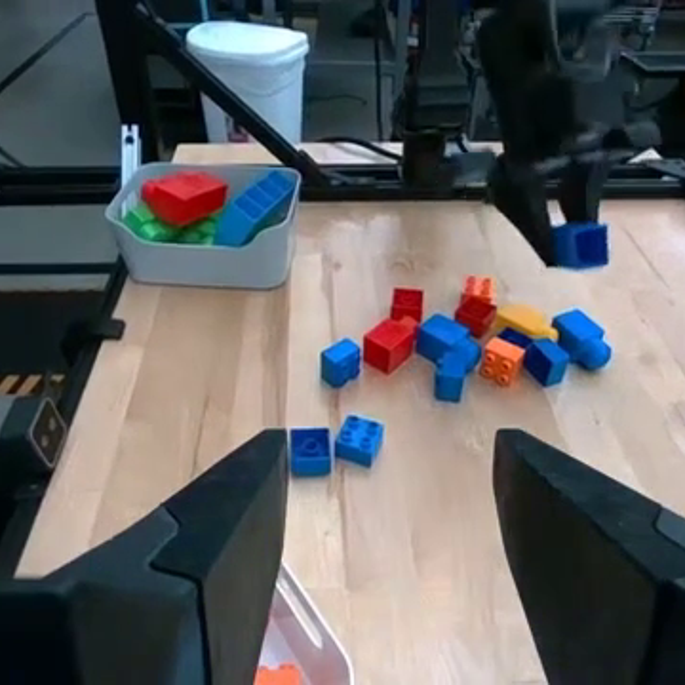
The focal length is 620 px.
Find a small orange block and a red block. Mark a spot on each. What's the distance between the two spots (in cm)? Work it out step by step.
Small orange block: pixel (505, 354), depth ≈ 55.6 cm
Red block: pixel (183, 196), depth ≈ 65.2 cm
Gap across the image ≈ 35.3 cm
Depth gap = 65.2 − 55.6 = 9.6 cm
Distance = √(gap across the image² + depth gap²) = √(35.3² + 9.6²) = 36.6 cm
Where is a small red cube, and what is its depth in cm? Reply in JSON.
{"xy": [408, 297], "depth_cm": 62.4}
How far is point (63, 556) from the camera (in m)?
0.43
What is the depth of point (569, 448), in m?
0.51
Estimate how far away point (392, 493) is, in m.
0.48
